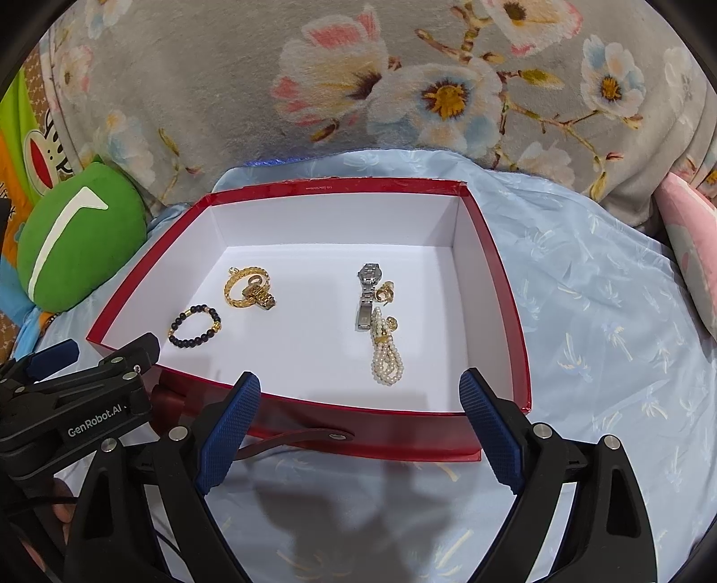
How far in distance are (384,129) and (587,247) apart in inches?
14.23

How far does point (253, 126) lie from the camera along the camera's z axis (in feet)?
1.199

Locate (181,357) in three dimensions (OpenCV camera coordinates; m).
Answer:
(-0.186, 0.058, 0.242)

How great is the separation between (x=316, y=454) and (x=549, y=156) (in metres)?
0.548

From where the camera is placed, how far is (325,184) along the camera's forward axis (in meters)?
0.287

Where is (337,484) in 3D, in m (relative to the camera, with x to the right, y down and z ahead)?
(-0.016, 0.126, 0.162)

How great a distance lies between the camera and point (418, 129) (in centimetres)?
36.9

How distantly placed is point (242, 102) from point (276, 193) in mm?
205

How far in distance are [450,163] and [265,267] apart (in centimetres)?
30.5

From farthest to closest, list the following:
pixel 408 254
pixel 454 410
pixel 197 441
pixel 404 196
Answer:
pixel 408 254 → pixel 404 196 → pixel 454 410 → pixel 197 441

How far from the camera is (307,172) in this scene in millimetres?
377

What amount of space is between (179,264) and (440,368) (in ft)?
1.000

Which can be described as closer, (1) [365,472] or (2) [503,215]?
(1) [365,472]

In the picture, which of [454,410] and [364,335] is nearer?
[454,410]

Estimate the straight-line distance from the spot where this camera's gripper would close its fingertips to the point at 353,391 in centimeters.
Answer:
9.1

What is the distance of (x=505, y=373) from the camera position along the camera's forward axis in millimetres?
141

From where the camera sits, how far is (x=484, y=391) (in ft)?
0.285

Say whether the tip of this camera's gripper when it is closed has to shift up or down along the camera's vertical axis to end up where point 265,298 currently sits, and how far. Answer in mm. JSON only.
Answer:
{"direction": "up", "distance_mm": 39}

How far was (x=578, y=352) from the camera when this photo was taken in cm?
21.2

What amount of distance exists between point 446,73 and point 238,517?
0.537 meters

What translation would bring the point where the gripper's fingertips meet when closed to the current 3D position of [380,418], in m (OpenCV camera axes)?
(0.008, 0.018, -0.008)

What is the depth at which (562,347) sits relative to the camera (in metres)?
0.219

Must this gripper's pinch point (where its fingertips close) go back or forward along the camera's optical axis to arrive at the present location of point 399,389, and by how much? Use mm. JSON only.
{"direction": "forward", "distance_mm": 82}

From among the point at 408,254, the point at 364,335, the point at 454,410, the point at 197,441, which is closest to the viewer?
the point at 197,441

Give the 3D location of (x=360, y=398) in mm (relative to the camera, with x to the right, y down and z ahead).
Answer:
(1, 76, 209)

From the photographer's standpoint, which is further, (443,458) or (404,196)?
(404,196)

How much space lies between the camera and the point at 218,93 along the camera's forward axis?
0.989 ft
